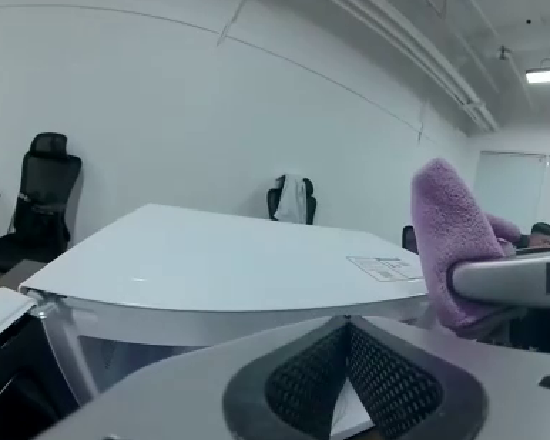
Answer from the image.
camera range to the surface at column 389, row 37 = 1.48 m
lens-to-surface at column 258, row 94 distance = 1.70 m
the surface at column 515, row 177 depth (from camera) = 1.81 m
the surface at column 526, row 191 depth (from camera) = 1.65 m
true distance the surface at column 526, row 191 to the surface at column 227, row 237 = 3.76 m
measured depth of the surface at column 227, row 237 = 0.28 m
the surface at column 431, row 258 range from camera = 0.12 m
